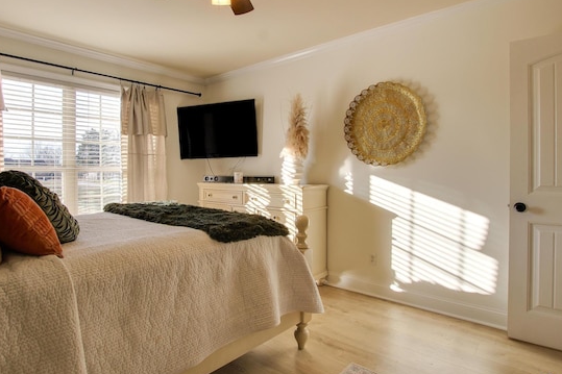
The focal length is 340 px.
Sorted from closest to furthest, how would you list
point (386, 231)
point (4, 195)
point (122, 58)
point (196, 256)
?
point (4, 195) < point (196, 256) < point (386, 231) < point (122, 58)

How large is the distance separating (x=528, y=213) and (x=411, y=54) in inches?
61.8

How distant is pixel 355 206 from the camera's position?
3.43 metres

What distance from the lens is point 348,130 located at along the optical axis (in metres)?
3.36

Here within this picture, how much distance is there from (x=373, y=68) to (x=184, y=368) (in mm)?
2878

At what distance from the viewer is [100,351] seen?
48.9 inches

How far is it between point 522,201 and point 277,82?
8.79 feet

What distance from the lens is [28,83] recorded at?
323 centimetres

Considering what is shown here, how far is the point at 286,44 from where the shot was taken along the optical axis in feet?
11.5

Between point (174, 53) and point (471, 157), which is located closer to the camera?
point (471, 157)

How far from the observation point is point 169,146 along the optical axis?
443 cm

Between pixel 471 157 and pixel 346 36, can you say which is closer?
pixel 471 157

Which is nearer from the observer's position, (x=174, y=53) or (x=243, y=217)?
(x=243, y=217)

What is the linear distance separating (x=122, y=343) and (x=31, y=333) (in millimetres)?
323

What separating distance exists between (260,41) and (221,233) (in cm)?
238

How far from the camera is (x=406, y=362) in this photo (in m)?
2.15

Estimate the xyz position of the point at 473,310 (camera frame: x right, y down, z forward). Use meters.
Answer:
(1.49, 0.96, 2.74)

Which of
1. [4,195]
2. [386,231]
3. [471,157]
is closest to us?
[4,195]

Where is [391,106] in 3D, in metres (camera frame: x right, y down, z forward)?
(0.99, -0.73, 3.10)

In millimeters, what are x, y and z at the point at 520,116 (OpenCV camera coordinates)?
(1635, -487, 2378)

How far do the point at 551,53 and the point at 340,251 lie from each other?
91.0 inches

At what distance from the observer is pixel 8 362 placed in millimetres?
1019

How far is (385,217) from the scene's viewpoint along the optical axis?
322cm
